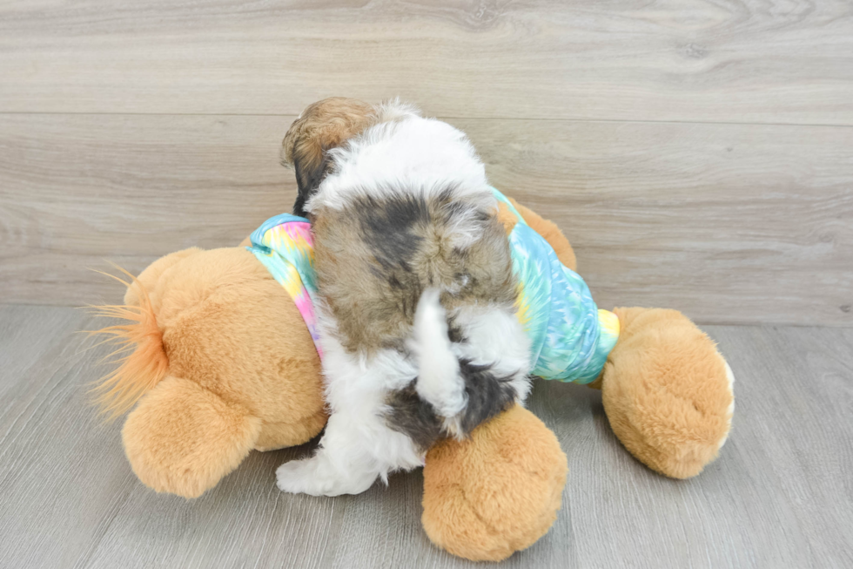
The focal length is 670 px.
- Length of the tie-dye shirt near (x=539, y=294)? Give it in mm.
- It comes to about 291 millimeters.
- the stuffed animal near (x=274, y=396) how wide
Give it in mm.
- Probably around 233 millimeters.
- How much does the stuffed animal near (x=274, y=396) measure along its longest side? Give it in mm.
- It comes to about 417 millimeters.
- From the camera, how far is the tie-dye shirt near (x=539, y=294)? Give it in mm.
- The depth is 499 millimeters.
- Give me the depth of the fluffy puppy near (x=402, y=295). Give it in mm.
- The fluffy puppy near (x=402, y=295) sits about 425 millimeters away.
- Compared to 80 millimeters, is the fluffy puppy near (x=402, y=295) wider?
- Yes
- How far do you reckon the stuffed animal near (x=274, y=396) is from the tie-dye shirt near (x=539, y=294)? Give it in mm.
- 204 millimeters or so.
